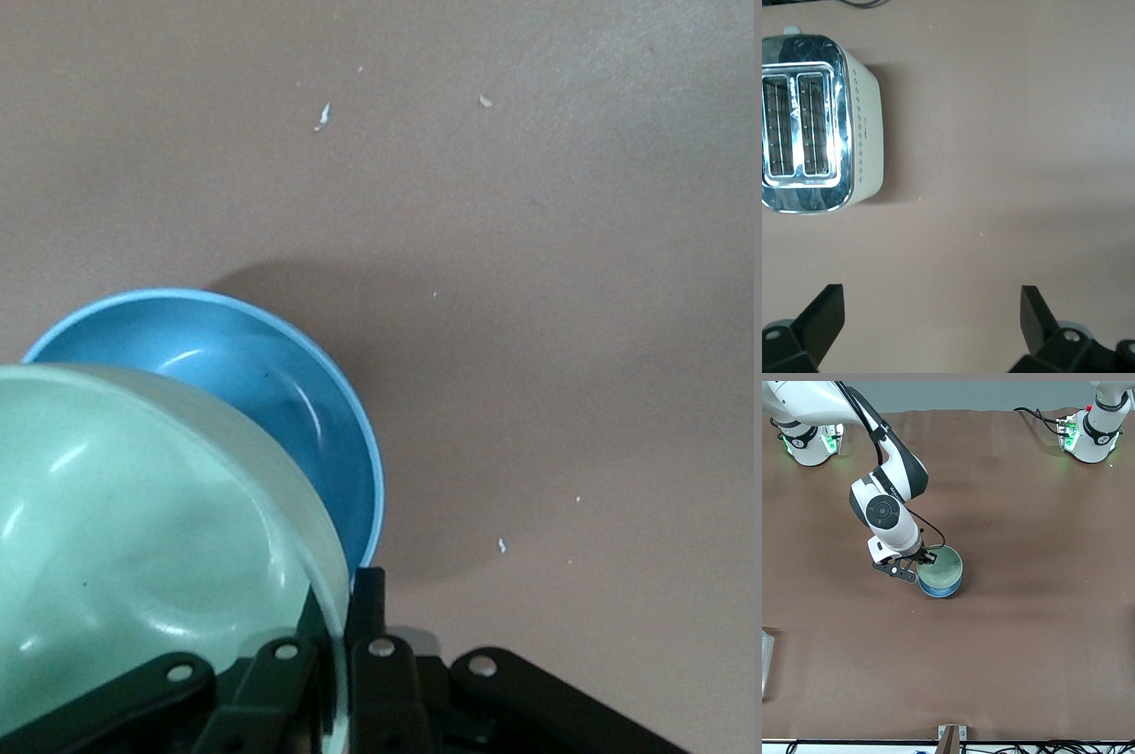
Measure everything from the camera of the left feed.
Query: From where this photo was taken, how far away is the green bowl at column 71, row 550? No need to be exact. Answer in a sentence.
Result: From where the picture was taken, the green bowl at column 71, row 550 is about 18 centimeters away.
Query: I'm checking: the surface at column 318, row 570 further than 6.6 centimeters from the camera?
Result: Yes
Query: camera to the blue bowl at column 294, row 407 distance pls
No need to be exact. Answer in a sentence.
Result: From the viewpoint of this photo, the blue bowl at column 294, row 407 is 24 centimeters away.
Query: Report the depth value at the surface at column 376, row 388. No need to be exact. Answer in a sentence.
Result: From the viewpoint of this photo, the surface at column 376, row 388 is 25 centimeters away.
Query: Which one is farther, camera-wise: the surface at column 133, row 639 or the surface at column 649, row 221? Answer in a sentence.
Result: Checking the surface at column 133, row 639 against the surface at column 649, row 221, the farther from the camera turns out to be the surface at column 649, row 221.
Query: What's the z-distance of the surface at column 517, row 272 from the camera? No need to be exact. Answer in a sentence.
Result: The distance from the camera to the surface at column 517, row 272 is 23 centimeters.
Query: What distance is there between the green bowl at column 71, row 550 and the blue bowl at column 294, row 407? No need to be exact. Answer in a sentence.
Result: The estimated distance from the blue bowl at column 294, row 407 to the green bowl at column 71, row 550 is 9 centimeters.
